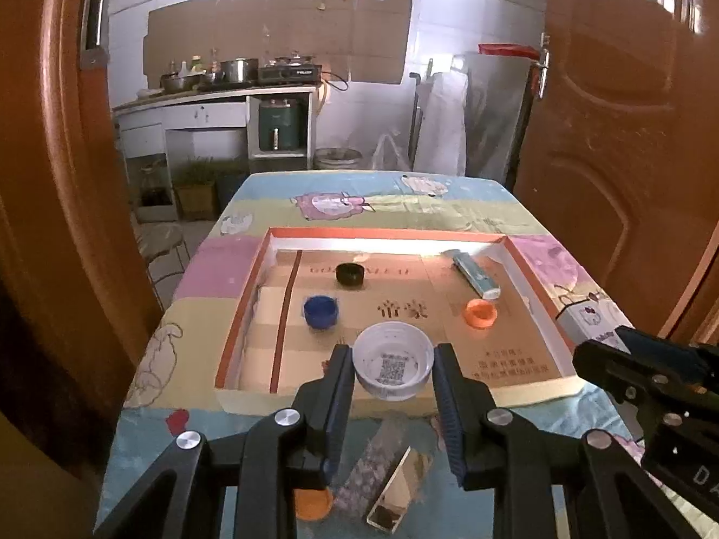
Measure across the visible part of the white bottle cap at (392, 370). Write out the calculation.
Physical size ≈ 3.0 cm
Endpoints: (392, 321), (392, 401)
Apparent size = 401 - 321 = 80 px
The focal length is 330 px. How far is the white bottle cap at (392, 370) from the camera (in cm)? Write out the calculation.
Distance from the camera = focal length · physical size / apparent size = 330 · 3.0 / 80 = 12.4 cm
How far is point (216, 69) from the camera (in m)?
1.43
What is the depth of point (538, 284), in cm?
33.5
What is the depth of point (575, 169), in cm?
80.9
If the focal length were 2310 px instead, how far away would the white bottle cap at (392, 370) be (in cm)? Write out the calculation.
Distance from the camera = focal length · physical size / apparent size = 2310 · 3.0 / 80 = 86.6 cm
